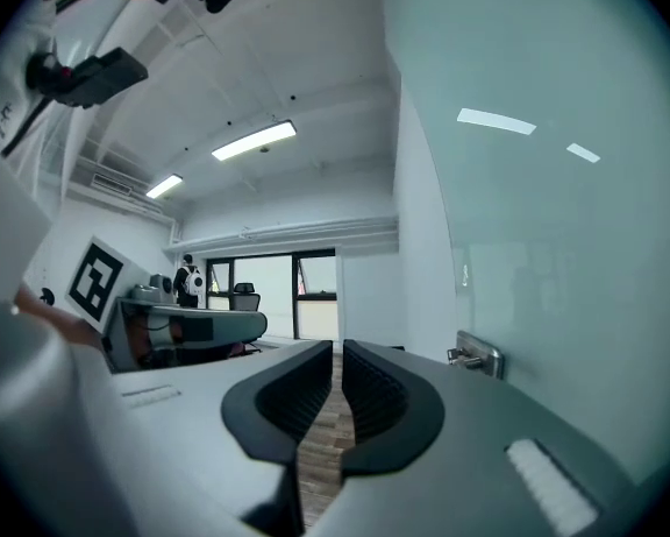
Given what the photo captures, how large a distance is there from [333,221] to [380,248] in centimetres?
86.0

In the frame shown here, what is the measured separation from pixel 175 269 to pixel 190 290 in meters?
1.779

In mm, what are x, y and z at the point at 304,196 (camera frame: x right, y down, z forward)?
(-550, -1269, 2911)

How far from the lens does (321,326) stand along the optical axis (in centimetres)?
305.2

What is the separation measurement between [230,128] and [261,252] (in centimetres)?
215.8

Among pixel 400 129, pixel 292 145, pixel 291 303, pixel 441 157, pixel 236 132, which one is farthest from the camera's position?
pixel 291 303

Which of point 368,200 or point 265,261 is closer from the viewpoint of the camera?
point 368,200

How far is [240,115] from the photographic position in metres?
1.675

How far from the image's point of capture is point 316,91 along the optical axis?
4.785 feet

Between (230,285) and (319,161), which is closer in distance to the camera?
(319,161)

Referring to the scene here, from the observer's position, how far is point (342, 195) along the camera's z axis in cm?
276.9

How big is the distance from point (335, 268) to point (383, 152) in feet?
6.969

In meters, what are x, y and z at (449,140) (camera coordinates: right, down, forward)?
(0.359, -0.393, 0.403)

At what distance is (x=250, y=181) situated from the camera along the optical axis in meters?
2.978

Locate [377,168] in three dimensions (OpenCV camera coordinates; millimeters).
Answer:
(727, -1704, 2665)

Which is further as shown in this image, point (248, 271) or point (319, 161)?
point (248, 271)

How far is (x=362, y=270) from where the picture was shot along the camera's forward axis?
8.958ft

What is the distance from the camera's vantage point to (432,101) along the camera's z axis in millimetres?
419

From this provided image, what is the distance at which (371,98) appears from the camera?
1.504 meters

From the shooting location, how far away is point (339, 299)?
277.6 cm

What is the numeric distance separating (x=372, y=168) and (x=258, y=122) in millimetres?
1927

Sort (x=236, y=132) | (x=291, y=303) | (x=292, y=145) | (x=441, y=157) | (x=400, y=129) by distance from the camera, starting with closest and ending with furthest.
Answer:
(x=441, y=157) < (x=400, y=129) < (x=236, y=132) < (x=292, y=145) < (x=291, y=303)

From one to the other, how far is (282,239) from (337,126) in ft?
6.720
